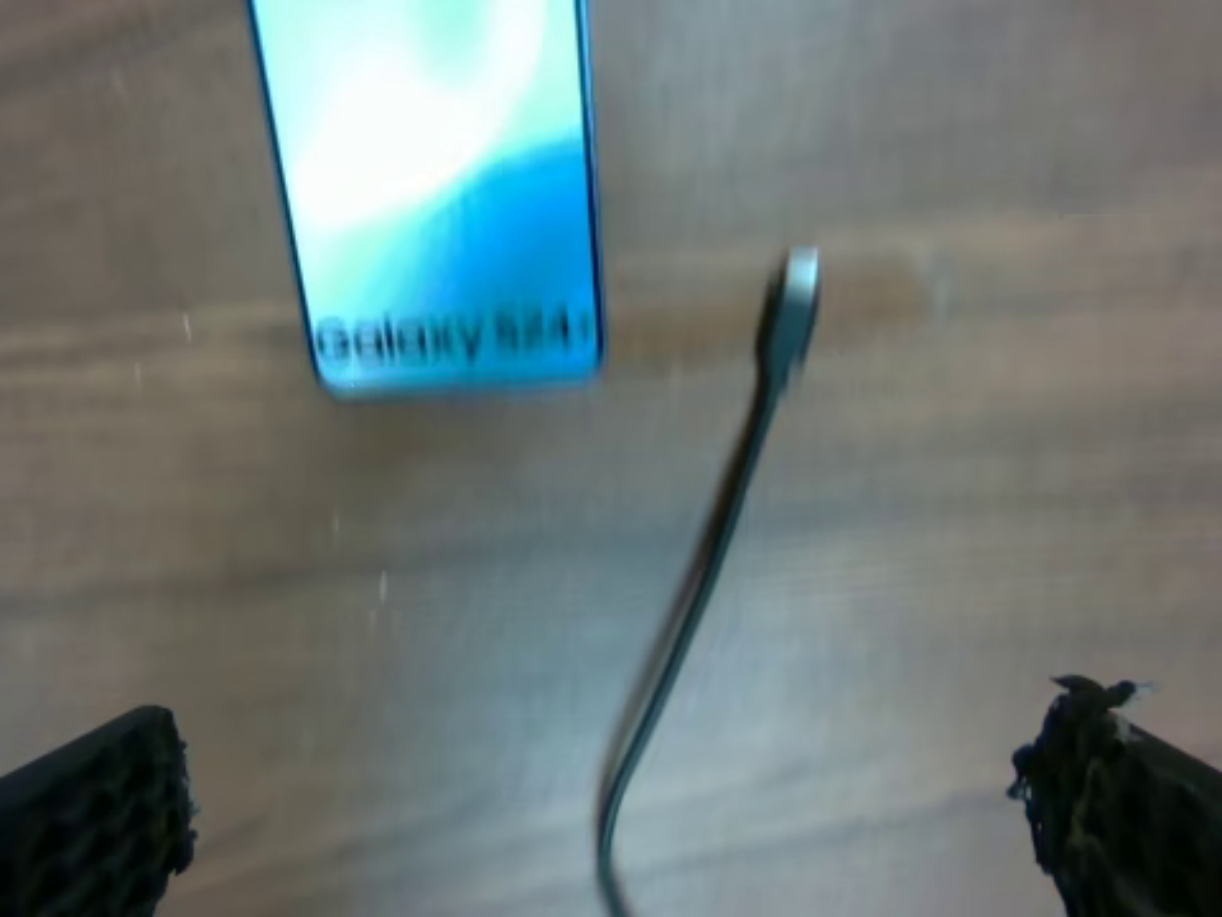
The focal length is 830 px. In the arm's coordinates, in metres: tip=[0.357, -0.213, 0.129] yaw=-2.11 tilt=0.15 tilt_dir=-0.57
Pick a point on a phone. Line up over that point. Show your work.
Phone: at (426, 90)
Spot straight below the gripper: (580, 435)
Offset right in the picture ≈ -0.036 m
Offset up in the picture ≈ 0.083 m
Picture right, in the arm's axes = (cos(yaw), sin(yaw)) = (cos(-2.11), sin(-2.11)) = (-0.513, -0.858)
Picture up, in the arm's axes = (-sin(yaw), cos(yaw)) = (0.858, -0.513)
Move = offset right × picture right + offset up × picture up = -0.036 × (-0.513, -0.858) + 0.083 × (0.858, -0.513) = (0.090, -0.012) m
Goal = tip + move = (0.357, -0.213) + (0.090, -0.012) = (0.447, -0.225) m
Distance to move = √(0.090² + (-0.012)²) = 0.091 m
Lined up before the move (within 0.02 m)? 0.091 ≥ 0.02, so no
